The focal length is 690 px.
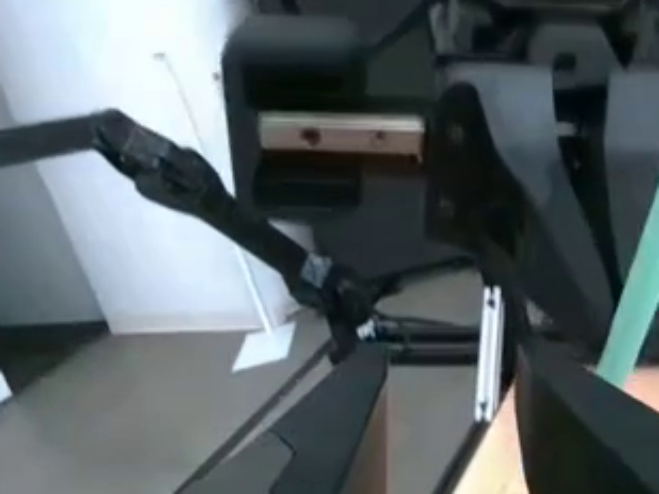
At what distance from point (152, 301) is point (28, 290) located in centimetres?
97.7

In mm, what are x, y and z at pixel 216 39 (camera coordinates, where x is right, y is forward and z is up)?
(-501, 3187, 939)

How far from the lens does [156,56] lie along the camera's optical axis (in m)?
3.149

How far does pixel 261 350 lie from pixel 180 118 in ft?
3.715

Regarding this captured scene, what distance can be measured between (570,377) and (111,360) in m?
3.873

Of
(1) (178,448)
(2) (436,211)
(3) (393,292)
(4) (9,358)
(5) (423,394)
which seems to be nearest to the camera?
(2) (436,211)

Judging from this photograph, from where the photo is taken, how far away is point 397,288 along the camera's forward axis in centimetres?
343.9

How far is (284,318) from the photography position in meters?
3.531

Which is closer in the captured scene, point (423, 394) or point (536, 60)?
point (536, 60)

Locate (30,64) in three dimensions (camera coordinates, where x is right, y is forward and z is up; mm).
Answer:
(-1438, 3497, 885)

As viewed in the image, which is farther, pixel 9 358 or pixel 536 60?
pixel 9 358

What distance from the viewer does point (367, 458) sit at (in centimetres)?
7.6

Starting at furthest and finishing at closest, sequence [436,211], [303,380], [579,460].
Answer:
[303,380] > [436,211] > [579,460]

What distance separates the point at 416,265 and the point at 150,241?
1.372m

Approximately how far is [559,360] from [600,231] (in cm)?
6.9

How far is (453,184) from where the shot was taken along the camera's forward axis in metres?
0.177

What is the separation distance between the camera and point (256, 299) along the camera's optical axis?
11.371ft

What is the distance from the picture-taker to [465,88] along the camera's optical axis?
0.546ft

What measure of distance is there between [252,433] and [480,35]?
252.5 centimetres

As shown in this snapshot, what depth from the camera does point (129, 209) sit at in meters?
3.606

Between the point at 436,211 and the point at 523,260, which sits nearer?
the point at 523,260

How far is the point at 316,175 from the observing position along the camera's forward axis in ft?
0.635

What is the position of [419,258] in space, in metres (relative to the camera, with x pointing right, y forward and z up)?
(0.449, 3.389, -0.058)
